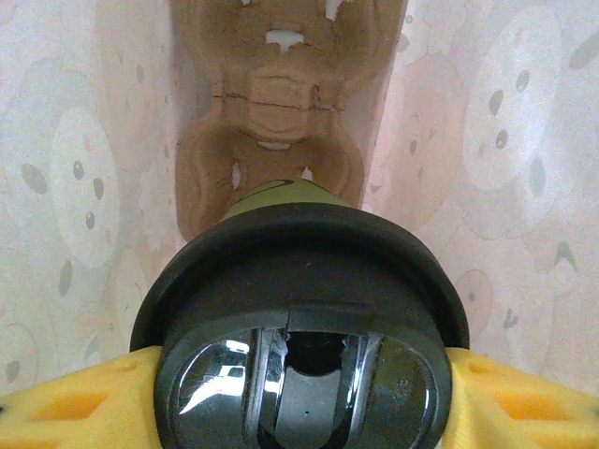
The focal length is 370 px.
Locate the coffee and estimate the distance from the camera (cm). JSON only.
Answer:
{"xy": [299, 280], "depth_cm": 7.2}

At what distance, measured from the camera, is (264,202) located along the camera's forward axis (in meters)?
0.12

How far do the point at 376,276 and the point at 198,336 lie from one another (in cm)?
3.8

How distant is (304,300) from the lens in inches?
2.63

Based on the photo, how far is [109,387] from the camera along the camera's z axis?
7.1 centimetres

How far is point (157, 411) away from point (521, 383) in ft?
0.24

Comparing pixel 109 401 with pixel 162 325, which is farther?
pixel 162 325

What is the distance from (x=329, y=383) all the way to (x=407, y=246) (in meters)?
0.03

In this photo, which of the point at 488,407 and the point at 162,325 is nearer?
the point at 488,407

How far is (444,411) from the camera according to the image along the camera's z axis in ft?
0.26

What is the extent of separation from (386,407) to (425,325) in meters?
0.02

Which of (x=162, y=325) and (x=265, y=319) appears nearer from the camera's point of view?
(x=265, y=319)

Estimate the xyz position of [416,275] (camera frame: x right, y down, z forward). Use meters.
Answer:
(0.027, 0.011, 0.086)

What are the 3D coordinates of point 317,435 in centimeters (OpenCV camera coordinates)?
(0.4, 4.5, 8.0)

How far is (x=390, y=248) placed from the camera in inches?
3.26

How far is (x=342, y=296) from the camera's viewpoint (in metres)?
0.07

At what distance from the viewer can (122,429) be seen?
7.0cm

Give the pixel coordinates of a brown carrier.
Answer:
(271, 112)

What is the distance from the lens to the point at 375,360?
75mm
